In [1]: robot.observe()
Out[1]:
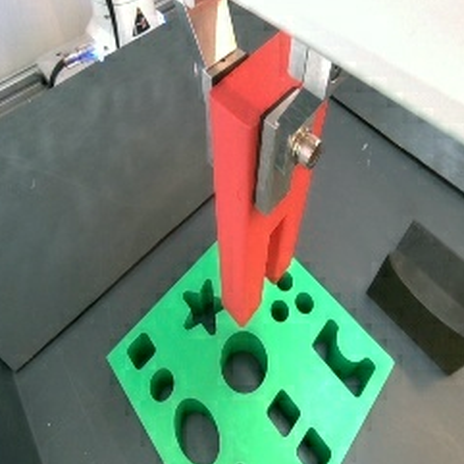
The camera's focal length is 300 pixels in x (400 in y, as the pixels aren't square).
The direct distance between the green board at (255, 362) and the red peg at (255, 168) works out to 29 centimeters.
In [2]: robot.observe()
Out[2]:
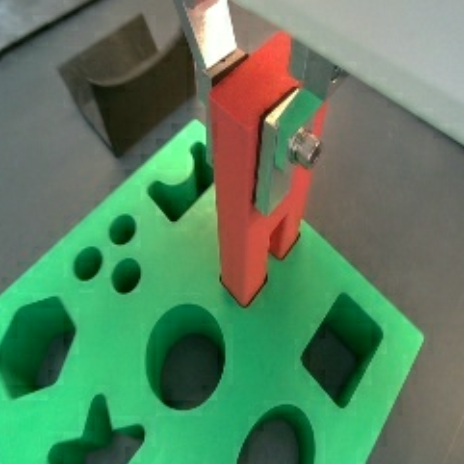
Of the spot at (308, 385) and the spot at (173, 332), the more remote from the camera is the spot at (173, 332).
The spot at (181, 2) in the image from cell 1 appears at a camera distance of 12 centimeters.
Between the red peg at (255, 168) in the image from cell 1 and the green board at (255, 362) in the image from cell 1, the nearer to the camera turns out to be the red peg.
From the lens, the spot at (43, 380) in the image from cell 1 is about 38 centimeters away.
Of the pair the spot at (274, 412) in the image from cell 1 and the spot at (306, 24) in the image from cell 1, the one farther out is the spot at (274, 412) in the image from cell 1.
